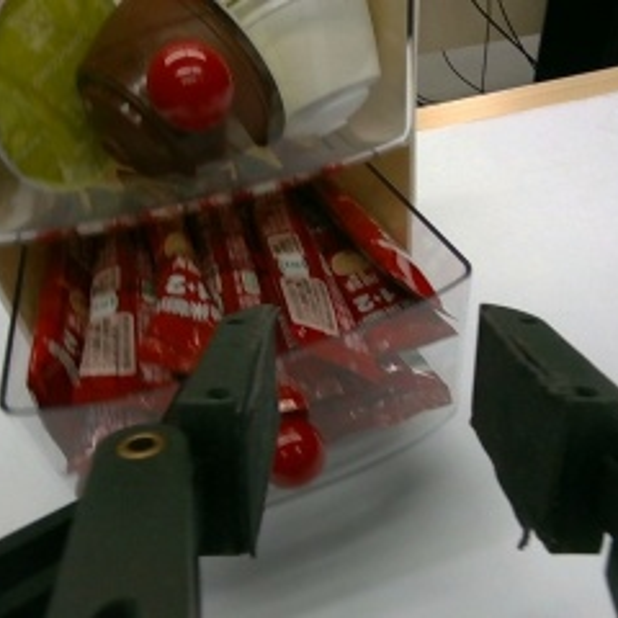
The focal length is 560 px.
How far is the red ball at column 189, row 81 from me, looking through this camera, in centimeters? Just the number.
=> 11.0
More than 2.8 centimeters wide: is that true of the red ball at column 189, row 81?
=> no
